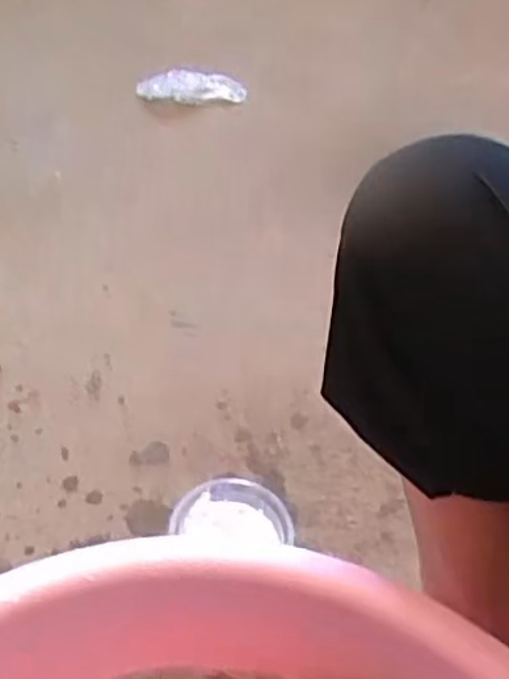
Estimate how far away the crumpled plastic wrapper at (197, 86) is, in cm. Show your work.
Endpoints: (136, 84), (247, 93)
Physical size ≈ 16.8 cm
Size in pixels = √((247 - 136)² + (93 - 84)²) = 111 px
Focal length ≈ 780 px
Distance = focal length · physical size / size in pixels = 780 · 16.8 / 111 = 118.1 cm
